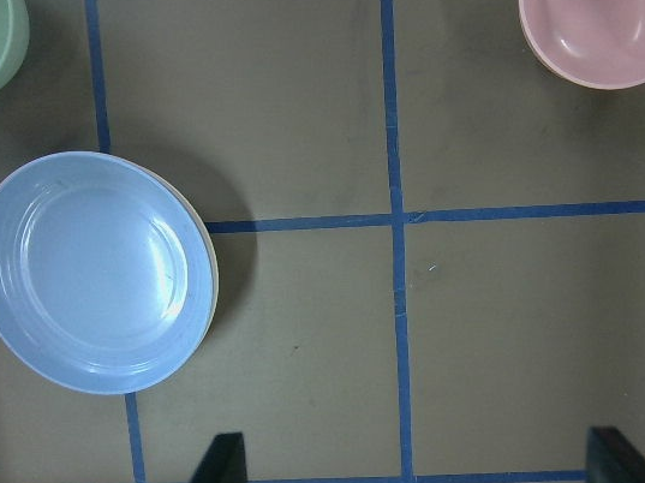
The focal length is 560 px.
Projected onto the approach axis, the distance from the fingertips to the pink plate at pixel x=610, y=19 comes to 30.5 cm.
To face the pink plate at pixel x=610, y=19 head-on, the hand should translate 17.6 cm to the right and 20.0 cm up.
Along the gripper's pointing direction, the blue plate at pixel x=100, y=260 lies ahead of the fingertips by 32.3 cm.
